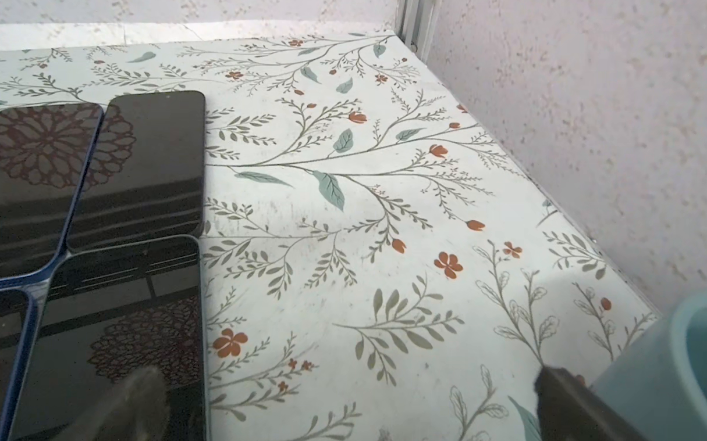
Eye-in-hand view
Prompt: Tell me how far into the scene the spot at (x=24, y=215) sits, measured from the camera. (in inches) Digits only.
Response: 8.9

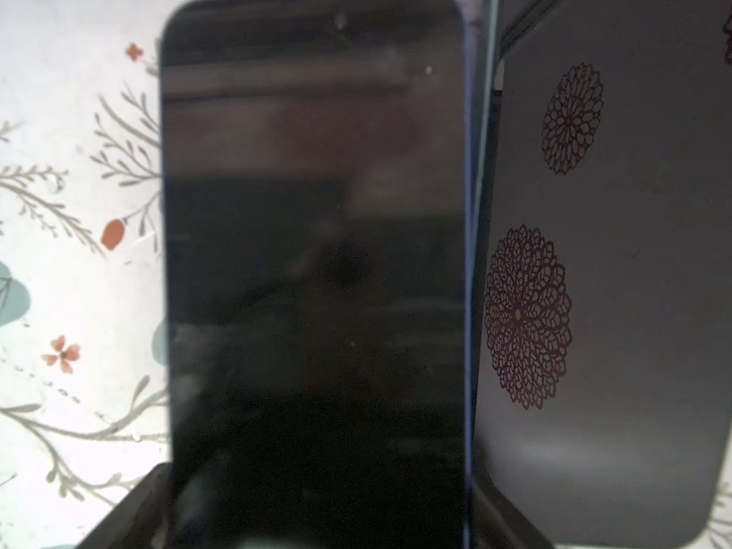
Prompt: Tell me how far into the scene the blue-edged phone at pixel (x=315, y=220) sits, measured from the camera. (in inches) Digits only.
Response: 3.2

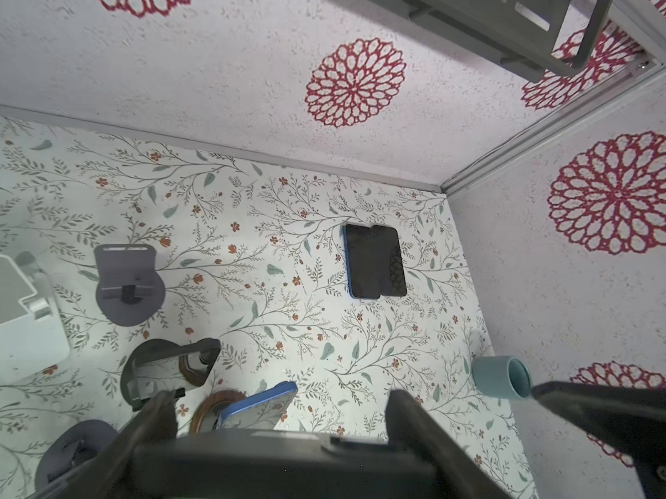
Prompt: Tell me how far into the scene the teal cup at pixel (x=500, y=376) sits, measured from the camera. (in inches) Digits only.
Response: 23.2

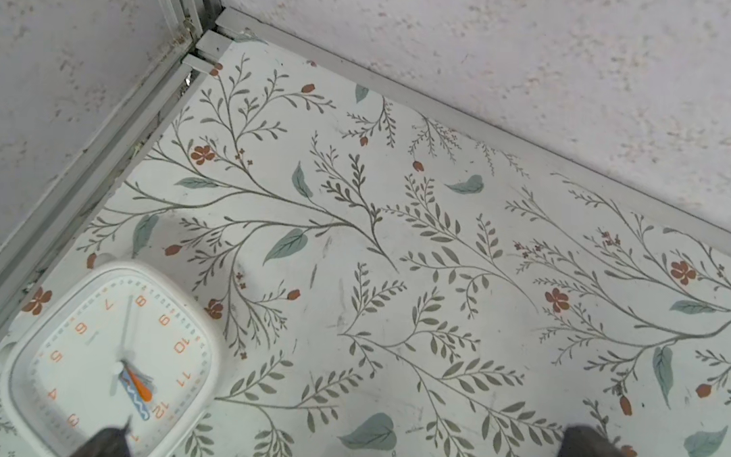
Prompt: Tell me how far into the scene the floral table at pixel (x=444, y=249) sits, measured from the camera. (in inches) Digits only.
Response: 12.0

